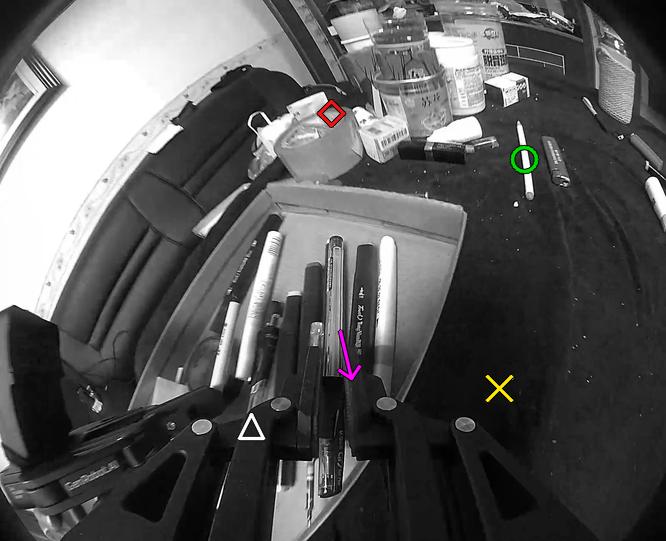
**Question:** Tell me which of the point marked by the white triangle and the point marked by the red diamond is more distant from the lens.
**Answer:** The point marked by the red diamond.

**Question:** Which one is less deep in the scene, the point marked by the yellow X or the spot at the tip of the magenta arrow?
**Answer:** The spot at the tip of the magenta arrow.

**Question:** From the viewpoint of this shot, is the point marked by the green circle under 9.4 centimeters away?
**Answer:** No.

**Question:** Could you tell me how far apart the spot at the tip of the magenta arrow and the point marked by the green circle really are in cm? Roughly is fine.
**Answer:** 27 centimeters.

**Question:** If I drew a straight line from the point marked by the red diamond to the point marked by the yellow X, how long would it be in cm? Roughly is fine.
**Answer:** 34 centimeters.

